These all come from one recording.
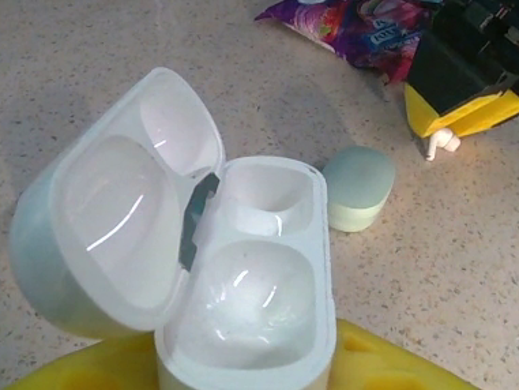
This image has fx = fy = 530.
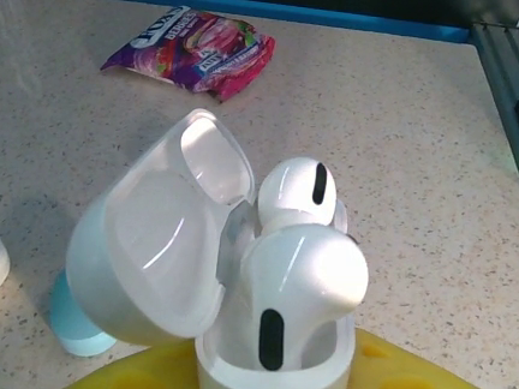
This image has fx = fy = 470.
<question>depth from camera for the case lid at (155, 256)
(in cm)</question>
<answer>About 5.8 centimeters from the camera.</answer>
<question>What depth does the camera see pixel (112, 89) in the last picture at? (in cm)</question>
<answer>About 48.3 centimeters from the camera.</answer>
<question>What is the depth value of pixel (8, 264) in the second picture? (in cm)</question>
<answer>Pixel (8, 264) in the second picture sits about 30.7 centimeters away.</answer>
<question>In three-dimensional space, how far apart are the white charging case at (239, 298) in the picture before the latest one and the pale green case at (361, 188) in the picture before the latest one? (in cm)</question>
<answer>Close to 24.9 centimeters.</answer>
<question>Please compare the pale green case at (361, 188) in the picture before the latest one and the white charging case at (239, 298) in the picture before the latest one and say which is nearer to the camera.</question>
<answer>The closer one is the white charging case.</answer>
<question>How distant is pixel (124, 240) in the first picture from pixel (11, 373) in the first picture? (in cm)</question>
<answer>~21.5 centimeters</answer>
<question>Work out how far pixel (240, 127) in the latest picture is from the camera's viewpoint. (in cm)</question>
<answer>Around 44.3 centimeters.</answer>
